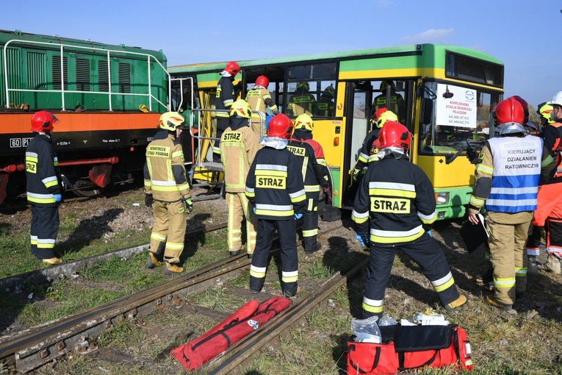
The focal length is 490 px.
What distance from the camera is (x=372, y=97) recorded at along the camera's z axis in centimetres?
912

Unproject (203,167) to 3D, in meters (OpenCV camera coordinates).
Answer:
(-1.53, -0.40, 9.70)

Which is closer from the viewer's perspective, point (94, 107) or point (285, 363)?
point (285, 363)

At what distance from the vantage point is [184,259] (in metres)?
6.88

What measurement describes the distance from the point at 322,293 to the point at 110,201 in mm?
6670

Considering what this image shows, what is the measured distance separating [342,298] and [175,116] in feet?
9.98

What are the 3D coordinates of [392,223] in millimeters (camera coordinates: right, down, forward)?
(1019, 332, 4512)

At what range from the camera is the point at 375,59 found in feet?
26.7

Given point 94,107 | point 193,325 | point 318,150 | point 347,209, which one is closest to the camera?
point 193,325

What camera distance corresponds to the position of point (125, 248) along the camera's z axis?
22.0ft

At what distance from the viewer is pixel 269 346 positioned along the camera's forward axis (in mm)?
4234

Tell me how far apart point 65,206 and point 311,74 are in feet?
18.1

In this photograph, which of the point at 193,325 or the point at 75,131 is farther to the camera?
the point at 75,131

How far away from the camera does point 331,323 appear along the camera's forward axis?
484 centimetres

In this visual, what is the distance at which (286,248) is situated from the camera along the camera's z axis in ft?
18.1

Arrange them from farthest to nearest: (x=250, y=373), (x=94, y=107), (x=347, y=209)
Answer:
(x=94, y=107) → (x=347, y=209) → (x=250, y=373)

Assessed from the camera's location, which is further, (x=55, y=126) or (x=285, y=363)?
(x=55, y=126)

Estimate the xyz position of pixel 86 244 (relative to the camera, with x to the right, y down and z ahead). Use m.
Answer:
(-2.97, 0.87, 7.54)

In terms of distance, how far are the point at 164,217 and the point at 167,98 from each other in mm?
6925

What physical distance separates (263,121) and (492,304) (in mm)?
4858

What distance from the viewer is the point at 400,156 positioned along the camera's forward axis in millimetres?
4461

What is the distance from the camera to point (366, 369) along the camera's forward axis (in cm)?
378

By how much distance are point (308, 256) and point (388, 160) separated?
3.08 m
